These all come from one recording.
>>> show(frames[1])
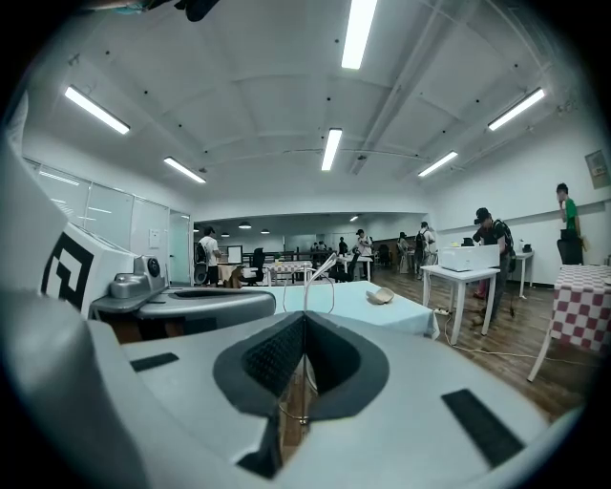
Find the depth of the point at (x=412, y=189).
13.1 ft.
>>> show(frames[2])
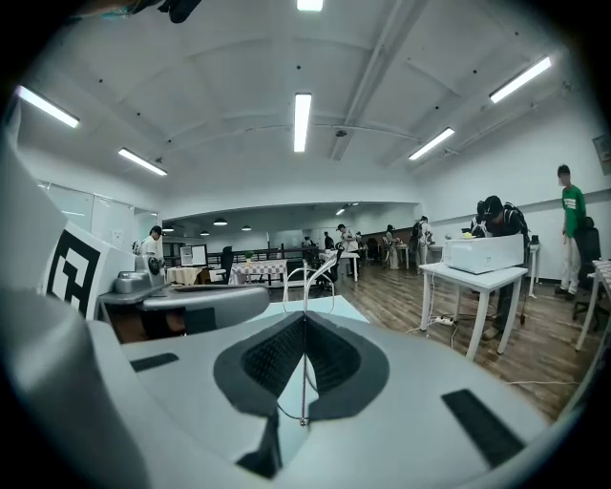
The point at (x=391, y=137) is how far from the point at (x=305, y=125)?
7.4 ft.
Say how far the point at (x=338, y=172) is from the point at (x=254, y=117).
7.7 ft.
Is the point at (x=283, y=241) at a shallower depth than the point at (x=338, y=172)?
No.
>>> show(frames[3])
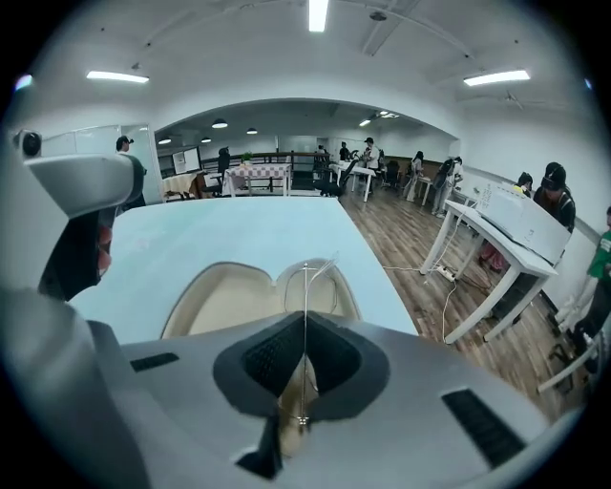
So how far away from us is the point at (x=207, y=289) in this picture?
0.6 ft.
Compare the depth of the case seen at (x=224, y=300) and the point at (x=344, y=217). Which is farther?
The point at (x=344, y=217).
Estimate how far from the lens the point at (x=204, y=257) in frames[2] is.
8.1 ft.
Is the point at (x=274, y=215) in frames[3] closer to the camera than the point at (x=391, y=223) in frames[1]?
Yes.
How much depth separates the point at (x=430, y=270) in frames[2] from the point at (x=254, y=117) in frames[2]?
3.5 ft.
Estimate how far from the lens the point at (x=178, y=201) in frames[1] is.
11.1 ft.
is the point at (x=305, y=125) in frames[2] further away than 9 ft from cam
No.
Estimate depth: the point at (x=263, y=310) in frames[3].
0.5 ft.
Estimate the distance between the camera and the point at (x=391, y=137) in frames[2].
8.3 ft.
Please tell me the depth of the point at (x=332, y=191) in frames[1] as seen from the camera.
13.0 ft.
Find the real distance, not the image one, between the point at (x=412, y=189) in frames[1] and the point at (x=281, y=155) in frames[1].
14.1 ft.
